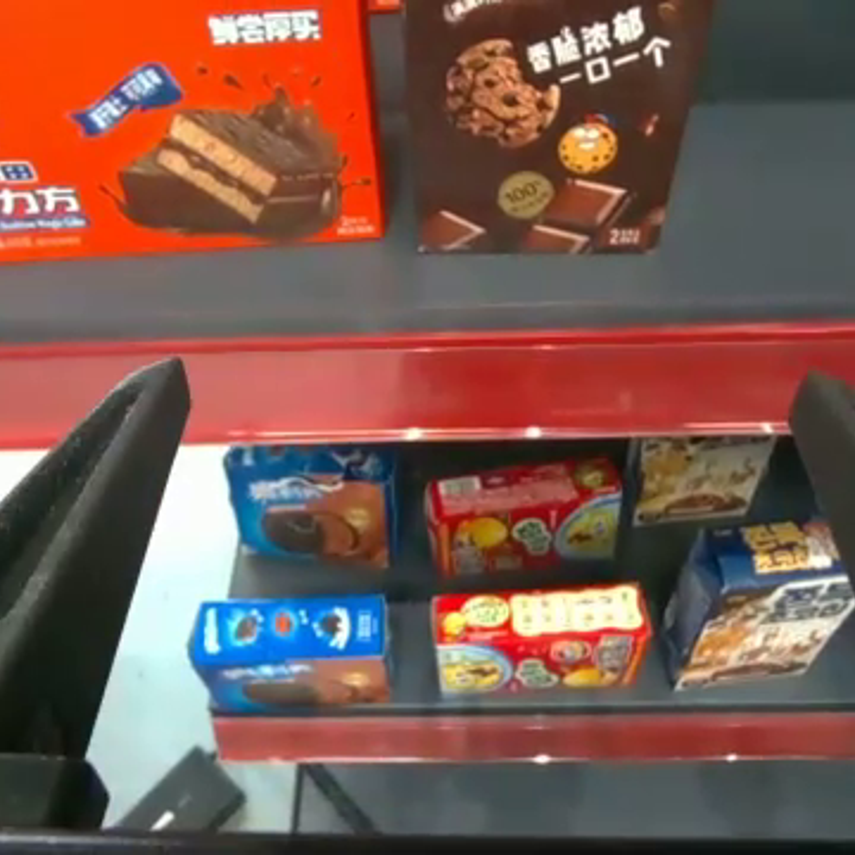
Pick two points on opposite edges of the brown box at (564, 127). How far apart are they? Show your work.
Real size ≈ 8.3 cm
Edge pixels: (412, 127), (682, 127)
Size in pixels = 682 - 412 = 270 px
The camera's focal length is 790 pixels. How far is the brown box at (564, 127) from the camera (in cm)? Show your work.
Distance = focal length · real size / size in pixels = 790 · 8.3 / 270 = 24.3 cm
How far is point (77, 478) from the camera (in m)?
0.101
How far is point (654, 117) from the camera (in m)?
0.241
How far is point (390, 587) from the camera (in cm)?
64.4
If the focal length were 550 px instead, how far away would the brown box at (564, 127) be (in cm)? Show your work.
Distance = focal length · real size / size in pixels = 550 · 8.3 / 270 = 16.9 cm
